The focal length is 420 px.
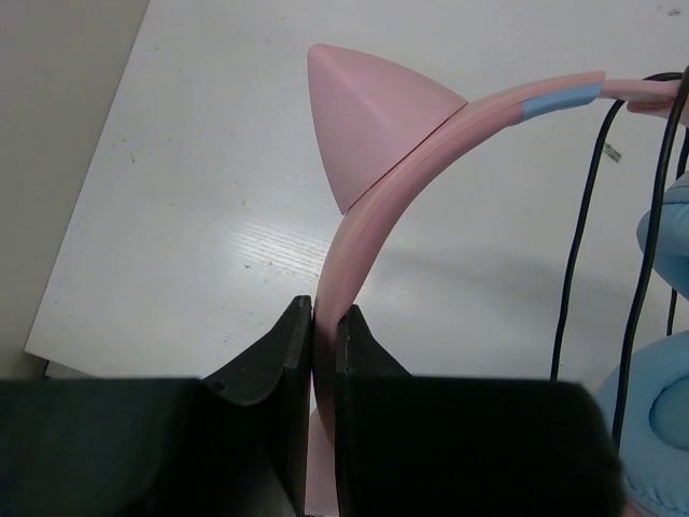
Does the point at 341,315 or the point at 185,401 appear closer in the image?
the point at 185,401

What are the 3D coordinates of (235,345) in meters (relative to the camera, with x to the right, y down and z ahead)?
(-0.115, 0.087, 0.444)

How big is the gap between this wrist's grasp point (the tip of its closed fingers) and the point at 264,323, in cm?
30.8

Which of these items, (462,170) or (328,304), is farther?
(462,170)

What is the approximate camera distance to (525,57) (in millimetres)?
454

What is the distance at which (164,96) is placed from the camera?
481 millimetres

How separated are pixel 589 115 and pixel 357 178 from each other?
42.9 centimetres

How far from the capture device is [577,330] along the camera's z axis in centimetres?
41.8

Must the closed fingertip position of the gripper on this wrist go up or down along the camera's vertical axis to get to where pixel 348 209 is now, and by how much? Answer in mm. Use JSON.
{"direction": "up", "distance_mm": 32}

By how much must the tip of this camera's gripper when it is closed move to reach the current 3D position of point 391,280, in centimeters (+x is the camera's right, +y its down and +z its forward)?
(5.4, 0.2, 28.9)

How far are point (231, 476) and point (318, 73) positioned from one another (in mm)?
114

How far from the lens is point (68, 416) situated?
3.3 centimetres

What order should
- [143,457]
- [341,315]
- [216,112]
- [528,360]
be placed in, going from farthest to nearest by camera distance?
1. [216,112]
2. [528,360]
3. [341,315]
4. [143,457]

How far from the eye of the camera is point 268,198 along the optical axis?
45.8 centimetres

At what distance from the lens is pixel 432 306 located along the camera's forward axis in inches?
17.00

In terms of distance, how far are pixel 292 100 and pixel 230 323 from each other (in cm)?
25.3

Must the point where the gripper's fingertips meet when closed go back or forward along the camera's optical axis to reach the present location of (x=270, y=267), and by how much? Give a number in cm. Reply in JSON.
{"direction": "forward", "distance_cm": 30.0}

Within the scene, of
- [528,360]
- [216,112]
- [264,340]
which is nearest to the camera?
[264,340]

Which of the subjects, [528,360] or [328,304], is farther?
[528,360]

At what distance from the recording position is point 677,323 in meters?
0.411

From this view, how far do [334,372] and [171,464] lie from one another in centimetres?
5.6

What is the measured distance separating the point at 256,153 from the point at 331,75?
359 mm

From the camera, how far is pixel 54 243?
464 millimetres

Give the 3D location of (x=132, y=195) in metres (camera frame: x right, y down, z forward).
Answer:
(-0.237, -0.075, 0.471)

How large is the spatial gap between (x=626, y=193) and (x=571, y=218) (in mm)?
62

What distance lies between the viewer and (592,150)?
437mm

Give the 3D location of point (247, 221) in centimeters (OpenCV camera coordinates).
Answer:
(-10.5, -4.4, 45.7)
